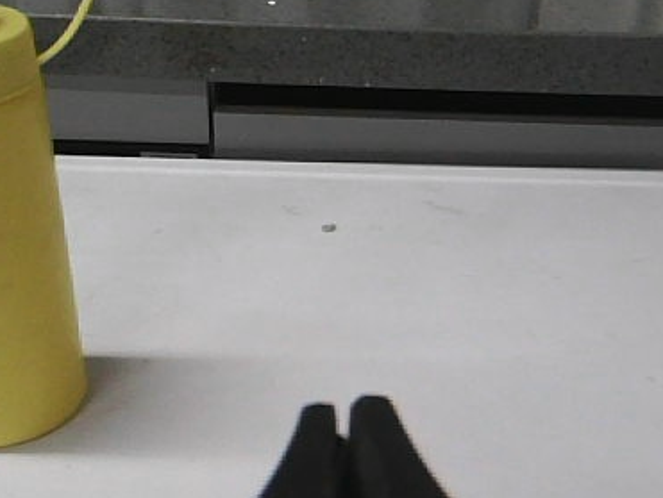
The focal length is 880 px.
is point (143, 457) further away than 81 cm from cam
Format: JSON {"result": false}
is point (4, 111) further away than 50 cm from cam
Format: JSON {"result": false}
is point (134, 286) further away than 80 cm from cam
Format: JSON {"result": false}
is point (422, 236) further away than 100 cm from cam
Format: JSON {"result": false}
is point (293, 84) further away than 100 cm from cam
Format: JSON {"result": false}
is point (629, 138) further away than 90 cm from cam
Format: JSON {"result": false}
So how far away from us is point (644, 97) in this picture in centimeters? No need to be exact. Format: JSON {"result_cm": 60}
